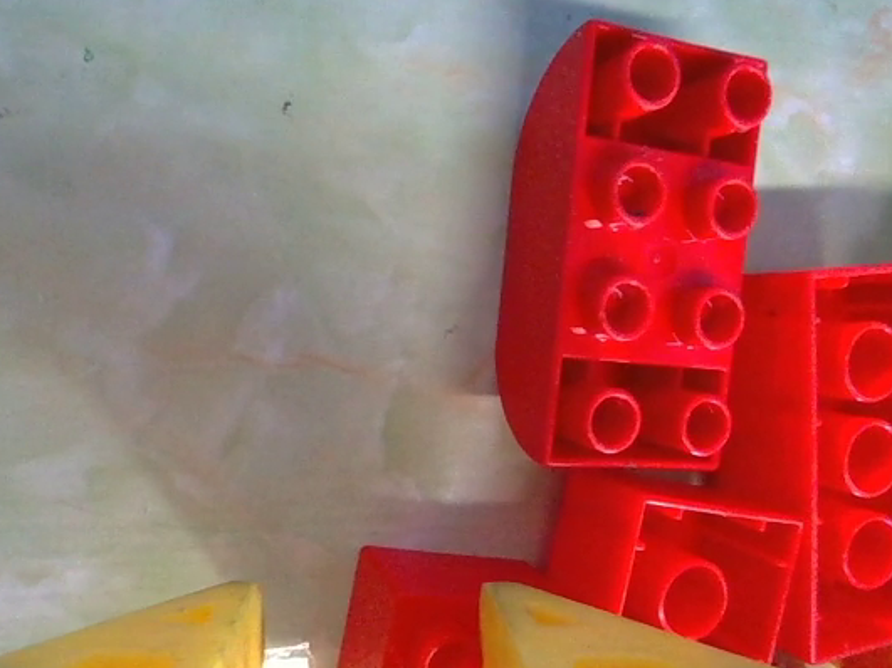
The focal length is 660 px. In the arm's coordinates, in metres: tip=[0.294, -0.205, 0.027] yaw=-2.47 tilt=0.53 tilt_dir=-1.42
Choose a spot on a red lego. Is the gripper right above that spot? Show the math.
Red lego: pixel (632, 190)
Spot straight below the gripper: (345, 544)
Gap right in the image ~ 0.036 m
Gap up in the image ~ 0.055 m
Image right, in the arm's axes = (cos(yaw), sin(yaw)) = (cos(-2.47), sin(-2.47)) = (-0.783, -0.622)
Image up, in the arm's axes = (-sin(yaw), cos(yaw)) = (0.622, -0.783)
Move = gap right * image right + gap up * image up = 0.036 * (-0.783, -0.622) + 0.055 * (0.622, -0.783) = (0.006, -0.065) m
New position = tip + move = (0.294, -0.205) + (0.006, -0.065) = (0.300, -0.270) m
Distance to move = sqrt(0.006**2 + (-0.065)**2) = 0.065 m
Lined up (within 0.02 m)? 0.065 >= 0.02, so no
